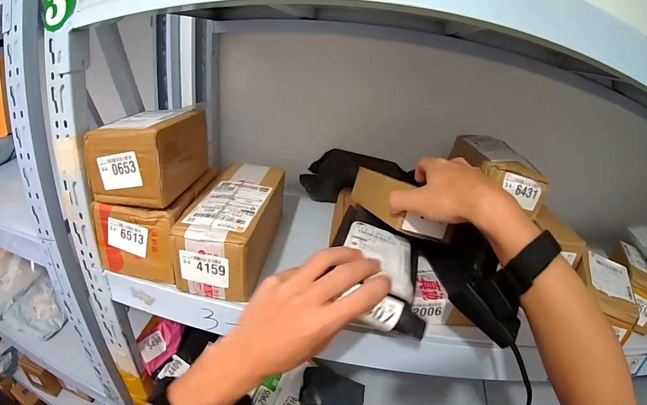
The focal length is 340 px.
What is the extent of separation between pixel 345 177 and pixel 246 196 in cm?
22.7

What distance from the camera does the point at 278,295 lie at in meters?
0.260

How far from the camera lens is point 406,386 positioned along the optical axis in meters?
0.663

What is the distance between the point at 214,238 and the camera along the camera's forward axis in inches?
13.26

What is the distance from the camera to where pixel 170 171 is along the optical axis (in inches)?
13.80

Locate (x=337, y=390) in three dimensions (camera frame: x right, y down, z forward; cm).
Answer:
(3.7, 36.4, 59.8)

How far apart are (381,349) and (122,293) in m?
0.339

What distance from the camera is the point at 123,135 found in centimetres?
31.2

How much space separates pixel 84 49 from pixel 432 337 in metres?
0.508

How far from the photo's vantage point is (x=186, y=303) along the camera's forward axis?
373 millimetres

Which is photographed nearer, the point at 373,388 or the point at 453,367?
the point at 453,367

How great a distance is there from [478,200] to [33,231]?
0.582 m

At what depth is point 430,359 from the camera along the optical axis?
1.112ft

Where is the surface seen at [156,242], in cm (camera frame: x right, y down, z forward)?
(-19.2, 4.5, 36.1)

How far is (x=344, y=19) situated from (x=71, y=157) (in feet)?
1.700

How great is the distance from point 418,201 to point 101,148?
1.112 ft

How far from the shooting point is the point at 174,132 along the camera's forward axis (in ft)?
1.147

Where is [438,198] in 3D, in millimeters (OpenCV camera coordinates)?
(103, -4, 294)

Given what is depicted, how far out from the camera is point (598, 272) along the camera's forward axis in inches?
13.08
